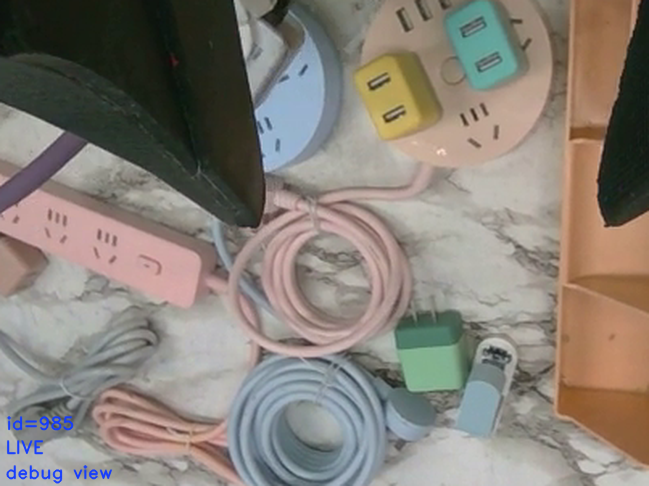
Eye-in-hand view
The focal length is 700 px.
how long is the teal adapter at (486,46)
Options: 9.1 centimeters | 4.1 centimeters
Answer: 4.1 centimeters
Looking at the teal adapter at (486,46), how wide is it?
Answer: 2.9 centimeters.
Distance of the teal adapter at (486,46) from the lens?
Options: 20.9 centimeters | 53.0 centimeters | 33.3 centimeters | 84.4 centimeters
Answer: 33.3 centimeters
